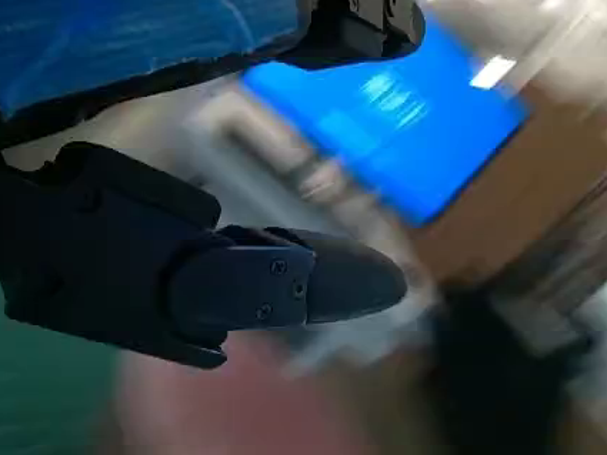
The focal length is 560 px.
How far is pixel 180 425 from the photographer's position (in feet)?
1.303

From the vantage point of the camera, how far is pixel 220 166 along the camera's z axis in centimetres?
113.8

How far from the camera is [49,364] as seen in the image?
39.5cm

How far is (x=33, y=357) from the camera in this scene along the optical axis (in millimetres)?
389

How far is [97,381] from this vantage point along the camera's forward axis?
1.382 feet

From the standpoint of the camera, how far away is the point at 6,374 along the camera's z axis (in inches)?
14.13

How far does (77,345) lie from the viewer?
1.418ft

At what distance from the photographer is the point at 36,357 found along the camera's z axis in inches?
15.35
